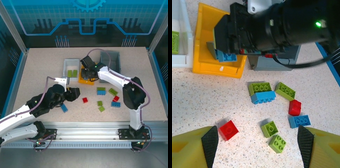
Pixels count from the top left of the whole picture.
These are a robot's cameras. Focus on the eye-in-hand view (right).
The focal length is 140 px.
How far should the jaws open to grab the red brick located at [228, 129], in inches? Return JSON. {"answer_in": 1.4}
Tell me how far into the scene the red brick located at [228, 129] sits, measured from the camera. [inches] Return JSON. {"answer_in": 11.6}
